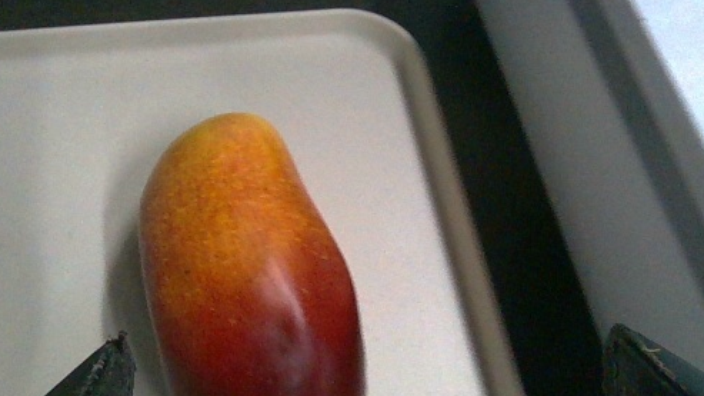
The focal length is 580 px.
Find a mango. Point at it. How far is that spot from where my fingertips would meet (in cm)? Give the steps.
Where the fingertips would meet: at (363, 362), depth: about 10.0 cm
Mango: at (249, 305), depth: about 15.3 cm
Forward = object depth - fingertip depth = 15.3 - 10.0 = 5.3 cm
Right of the fingertips: about -2.6 cm
Down from the fingertips: about -0.3 cm
Distance = sqrt(forward^2 + right^2 + down^2) = sqrt(5.3^2 + (-2.6)^2 + (-0.3)^2) = 5.9 cm
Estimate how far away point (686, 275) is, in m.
0.142
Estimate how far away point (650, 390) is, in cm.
8.6
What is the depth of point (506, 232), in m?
0.230
